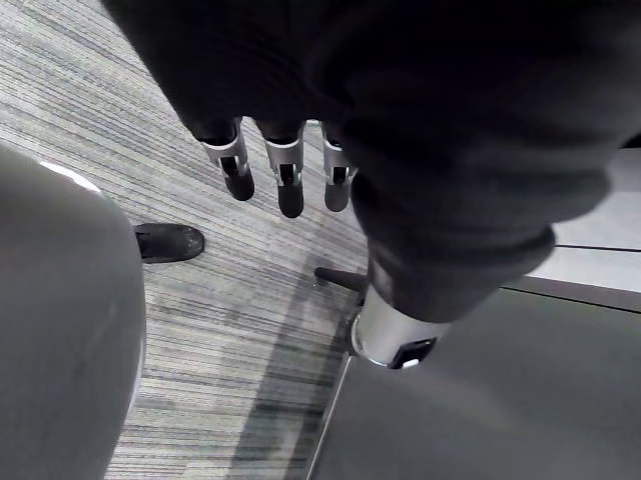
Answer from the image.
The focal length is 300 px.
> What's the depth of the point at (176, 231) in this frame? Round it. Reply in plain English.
The distance between the lens and the point at (176, 231) is 49 cm.
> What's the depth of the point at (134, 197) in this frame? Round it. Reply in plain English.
The distance between the lens and the point at (134, 197) is 49 cm.
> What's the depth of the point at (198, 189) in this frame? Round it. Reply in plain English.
The distance between the lens and the point at (198, 189) is 53 cm.
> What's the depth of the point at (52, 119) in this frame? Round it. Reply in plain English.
The distance between the lens and the point at (52, 119) is 45 cm.
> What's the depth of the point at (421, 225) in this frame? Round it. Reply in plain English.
The distance between the lens and the point at (421, 225) is 6 cm.
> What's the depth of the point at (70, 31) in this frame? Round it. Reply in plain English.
The distance between the lens and the point at (70, 31) is 44 cm.
